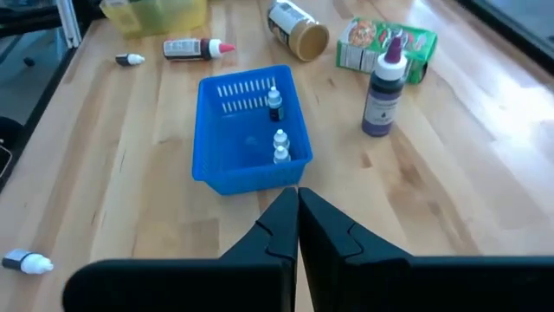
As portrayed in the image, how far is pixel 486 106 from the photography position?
1.138 ft

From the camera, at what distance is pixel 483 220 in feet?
0.859

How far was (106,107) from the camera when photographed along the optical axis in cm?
43.1

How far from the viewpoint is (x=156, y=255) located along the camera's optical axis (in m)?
0.278

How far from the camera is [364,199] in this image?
29.0cm

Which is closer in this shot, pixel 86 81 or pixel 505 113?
pixel 505 113

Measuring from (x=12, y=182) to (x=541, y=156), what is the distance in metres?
0.624

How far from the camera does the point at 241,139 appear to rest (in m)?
0.356

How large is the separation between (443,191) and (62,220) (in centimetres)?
41.3

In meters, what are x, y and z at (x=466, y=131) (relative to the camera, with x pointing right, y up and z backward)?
(0.224, 0.026, -0.327)

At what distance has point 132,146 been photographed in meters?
0.374

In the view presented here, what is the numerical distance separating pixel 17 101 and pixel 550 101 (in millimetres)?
2745

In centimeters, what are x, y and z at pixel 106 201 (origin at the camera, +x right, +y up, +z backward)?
(-19.5, -5.5, -32.4)

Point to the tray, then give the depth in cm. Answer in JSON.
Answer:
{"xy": [247, 130], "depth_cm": 36.6}

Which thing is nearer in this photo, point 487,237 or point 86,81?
point 487,237

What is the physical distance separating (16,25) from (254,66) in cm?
59.6

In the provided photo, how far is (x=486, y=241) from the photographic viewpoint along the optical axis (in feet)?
0.821

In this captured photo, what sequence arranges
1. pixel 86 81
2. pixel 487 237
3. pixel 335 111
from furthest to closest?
1. pixel 86 81
2. pixel 335 111
3. pixel 487 237
